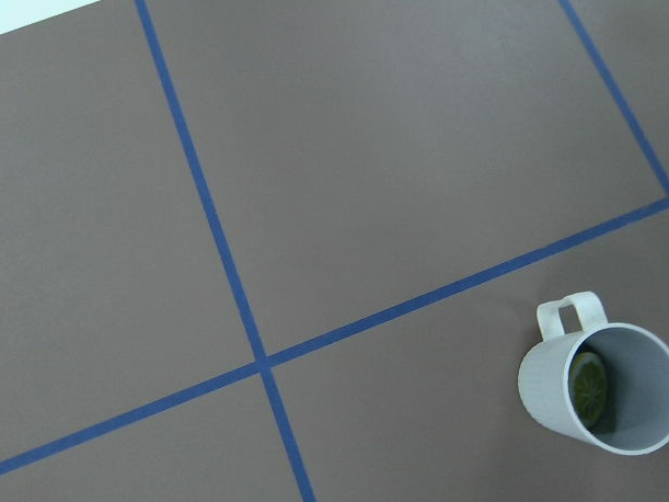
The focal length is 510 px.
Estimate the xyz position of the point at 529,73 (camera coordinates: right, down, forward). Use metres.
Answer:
(0.190, -0.172, 0.496)

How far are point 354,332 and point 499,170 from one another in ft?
0.664

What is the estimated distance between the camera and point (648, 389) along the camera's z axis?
1.247ft

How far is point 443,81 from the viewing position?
495 millimetres

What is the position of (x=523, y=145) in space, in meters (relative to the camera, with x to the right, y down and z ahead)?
(0.178, -0.099, 0.480)

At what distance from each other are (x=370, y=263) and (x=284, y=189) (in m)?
0.106

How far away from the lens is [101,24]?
0.509m

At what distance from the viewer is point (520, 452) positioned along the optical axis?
421mm

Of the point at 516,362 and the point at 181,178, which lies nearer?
the point at 516,362

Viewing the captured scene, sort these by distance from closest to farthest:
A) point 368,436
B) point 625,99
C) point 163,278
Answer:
point 368,436 → point 163,278 → point 625,99

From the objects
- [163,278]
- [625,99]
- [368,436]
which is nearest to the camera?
[368,436]

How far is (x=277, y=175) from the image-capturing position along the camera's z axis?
473mm

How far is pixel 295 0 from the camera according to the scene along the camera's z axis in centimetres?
51.5

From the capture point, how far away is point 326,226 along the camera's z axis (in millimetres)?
463

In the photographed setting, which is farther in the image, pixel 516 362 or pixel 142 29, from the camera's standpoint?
pixel 142 29

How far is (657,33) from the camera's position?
506 mm

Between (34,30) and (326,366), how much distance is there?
1.449 ft

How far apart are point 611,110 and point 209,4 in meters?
0.409

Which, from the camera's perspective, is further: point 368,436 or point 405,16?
point 405,16

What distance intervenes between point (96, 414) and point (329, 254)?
238mm

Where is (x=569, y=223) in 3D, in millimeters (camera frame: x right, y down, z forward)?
(213, -25, 463)

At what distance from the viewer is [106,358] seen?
43.5 centimetres

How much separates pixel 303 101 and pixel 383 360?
0.254 m
